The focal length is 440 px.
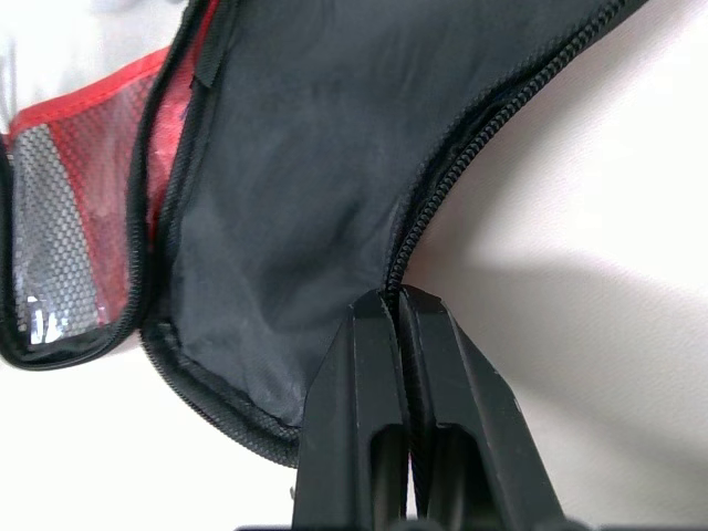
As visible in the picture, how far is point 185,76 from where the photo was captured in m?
0.153

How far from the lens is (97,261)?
0.172 m

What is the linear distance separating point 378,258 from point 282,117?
6.1 centimetres

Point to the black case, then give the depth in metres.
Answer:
[300,166], 0.124 metres

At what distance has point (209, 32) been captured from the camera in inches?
5.80

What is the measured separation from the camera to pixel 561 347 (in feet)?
0.308

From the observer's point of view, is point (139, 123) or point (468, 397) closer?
point (468, 397)

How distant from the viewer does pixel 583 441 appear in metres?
0.090

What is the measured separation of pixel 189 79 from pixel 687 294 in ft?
0.515

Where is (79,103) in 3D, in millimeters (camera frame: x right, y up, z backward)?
(-113, 68, -181)

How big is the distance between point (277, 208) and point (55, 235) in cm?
11.6

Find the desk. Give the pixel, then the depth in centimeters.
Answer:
(597,278), 9.3 centimeters

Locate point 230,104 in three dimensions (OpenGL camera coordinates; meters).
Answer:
(-0.040, 0.055, -0.147)

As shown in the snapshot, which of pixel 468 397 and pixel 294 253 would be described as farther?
pixel 294 253

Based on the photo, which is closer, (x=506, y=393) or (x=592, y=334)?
(x=506, y=393)

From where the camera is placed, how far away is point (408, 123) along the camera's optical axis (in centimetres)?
10.3

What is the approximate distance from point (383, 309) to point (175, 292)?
9.9cm

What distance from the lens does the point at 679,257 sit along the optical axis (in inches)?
3.44

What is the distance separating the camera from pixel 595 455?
0.089 meters
